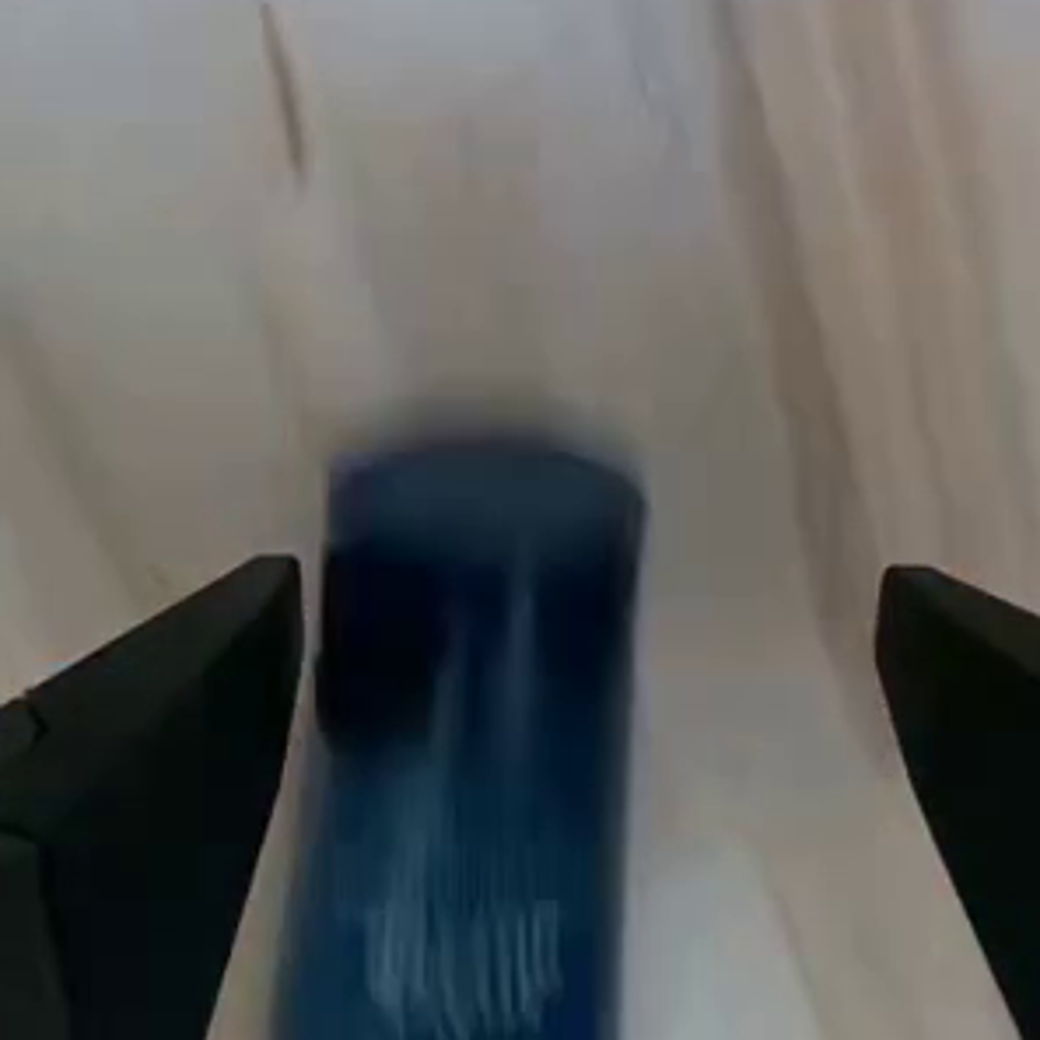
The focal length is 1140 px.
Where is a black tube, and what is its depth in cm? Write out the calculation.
Pixel: (477, 705)
Endpoints: (319, 731), (627, 748)
Span in pixels = √((627 − 319)² + (748 − 731)²) = 308 px
Physical span ≈ 3.0 cm
Distance = focal length × physical span / span in pixels = 1140 × 3.0 / 308 = 11.1 cm
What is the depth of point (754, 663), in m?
0.121
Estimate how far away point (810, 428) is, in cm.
11.7
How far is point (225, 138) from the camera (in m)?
0.107
